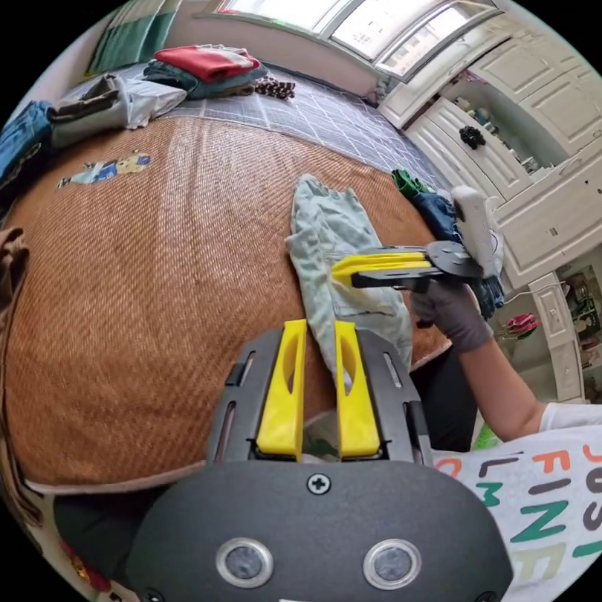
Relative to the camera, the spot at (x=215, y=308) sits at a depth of 25.9 centimetres.
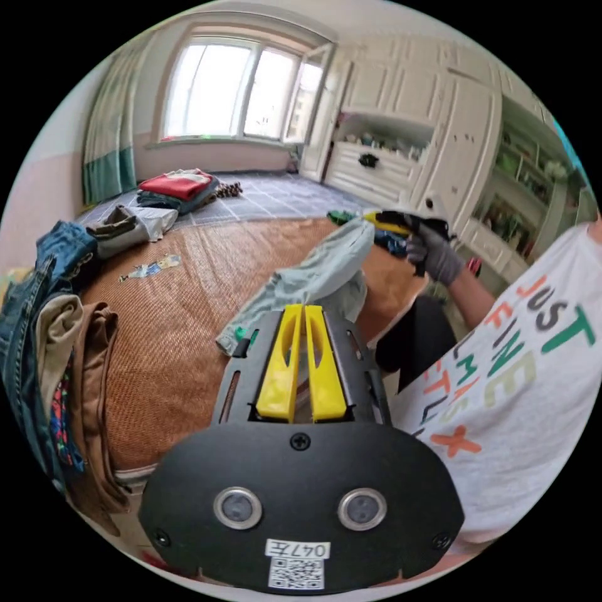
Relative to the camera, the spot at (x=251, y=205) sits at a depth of 97.7 centimetres.
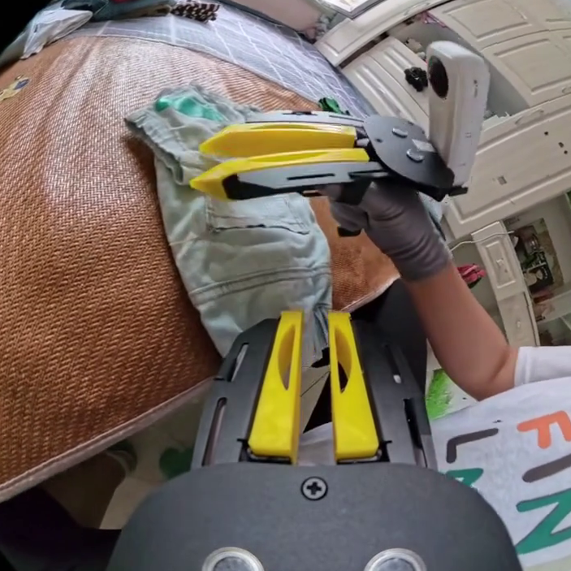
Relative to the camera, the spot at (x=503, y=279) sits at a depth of 110.4 centimetres.
